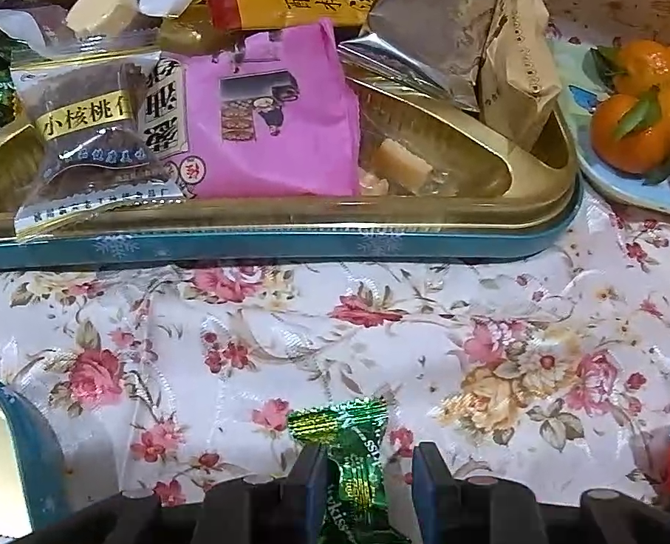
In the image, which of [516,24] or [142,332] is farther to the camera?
[516,24]

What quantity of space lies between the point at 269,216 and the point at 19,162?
111mm

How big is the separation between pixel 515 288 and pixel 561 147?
0.218 ft

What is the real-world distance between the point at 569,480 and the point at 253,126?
17.5 cm

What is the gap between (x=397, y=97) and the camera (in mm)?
214

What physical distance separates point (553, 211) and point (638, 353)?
0.227 feet

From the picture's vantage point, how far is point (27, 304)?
19.4cm

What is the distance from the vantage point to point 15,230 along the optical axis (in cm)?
18.6

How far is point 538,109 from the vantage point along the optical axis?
205mm

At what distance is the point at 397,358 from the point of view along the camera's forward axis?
191 millimetres

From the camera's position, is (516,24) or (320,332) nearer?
(320,332)

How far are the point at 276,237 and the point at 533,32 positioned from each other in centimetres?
14.3

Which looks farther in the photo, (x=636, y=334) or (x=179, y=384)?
(x=636, y=334)

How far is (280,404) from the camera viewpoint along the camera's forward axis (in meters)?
0.184

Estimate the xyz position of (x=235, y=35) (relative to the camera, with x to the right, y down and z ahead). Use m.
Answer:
(-0.043, -0.102, 0.218)

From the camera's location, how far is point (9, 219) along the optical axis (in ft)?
0.610

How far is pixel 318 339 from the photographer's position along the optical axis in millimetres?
193

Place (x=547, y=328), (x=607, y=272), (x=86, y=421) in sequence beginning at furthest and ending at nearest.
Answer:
(x=607, y=272) > (x=547, y=328) > (x=86, y=421)

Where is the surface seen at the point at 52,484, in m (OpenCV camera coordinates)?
(-0.090, 0.064, 0.147)

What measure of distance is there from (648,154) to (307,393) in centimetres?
19.3

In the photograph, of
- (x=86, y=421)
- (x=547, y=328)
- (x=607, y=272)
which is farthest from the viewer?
(x=607, y=272)

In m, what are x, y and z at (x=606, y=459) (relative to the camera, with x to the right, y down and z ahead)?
(0.102, 0.069, 0.180)

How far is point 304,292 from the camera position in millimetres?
207
